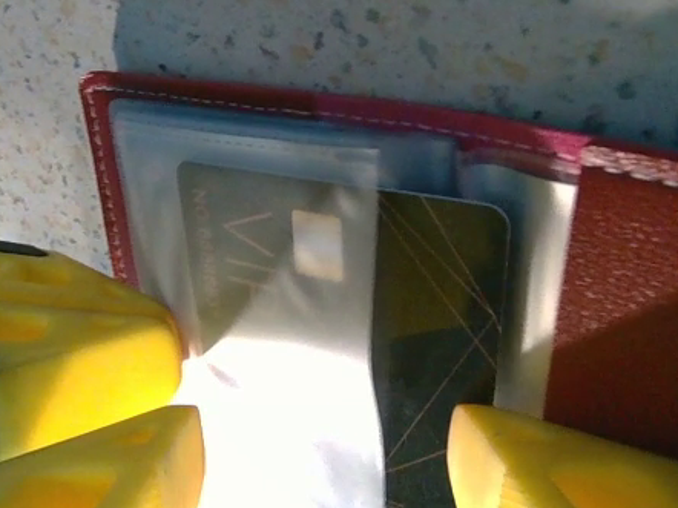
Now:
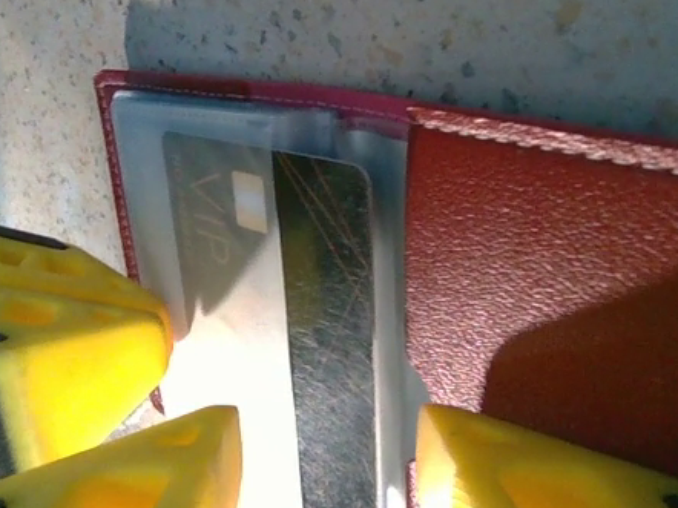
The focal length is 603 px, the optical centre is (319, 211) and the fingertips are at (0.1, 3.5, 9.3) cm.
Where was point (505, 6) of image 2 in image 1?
out of view
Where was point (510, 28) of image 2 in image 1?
out of view
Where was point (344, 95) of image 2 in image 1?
[464, 120]
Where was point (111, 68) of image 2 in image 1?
[100, 70]
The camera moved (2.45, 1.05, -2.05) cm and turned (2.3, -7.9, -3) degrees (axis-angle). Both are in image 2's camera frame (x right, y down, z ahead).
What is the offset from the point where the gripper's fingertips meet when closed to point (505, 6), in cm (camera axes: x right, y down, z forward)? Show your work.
Match in image 1: out of view, so can't triangulate
Estimated depth ≈ 7.8 cm
Right of the camera = (x - centre x) · depth / focal length = (505 - 319) · 7.8 / 603 = 2.4 cm
Down from the camera = (y - centre y) · depth / focal length = (6 - 211) · 7.8 / 603 = -2.7 cm
From the fingertips = (right, down, depth) - fingertips = (2.4, -2.7, 7.8) - (0.1, 3.5, 9.3) = (2.3, -6.2, -1.5) cm
Between the fingers? no
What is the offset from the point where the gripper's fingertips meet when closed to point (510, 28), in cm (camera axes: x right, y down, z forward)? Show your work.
Match in image 1: out of view, so can't triangulate
Estimated depth ≈ 7.8 cm
Right of the camera = (x - centre x) · depth / focal length = (510 - 319) · 7.8 / 603 = 2.5 cm
Down from the camera = (y - centre y) · depth / focal length = (28 - 211) · 7.8 / 603 = -2.4 cm
From the fingertips = (right, down, depth) - fingertips = (2.5, -2.4, 7.8) - (0.1, 3.5, 9.3) = (2.4, -5.9, -1.5) cm
Between the fingers? no
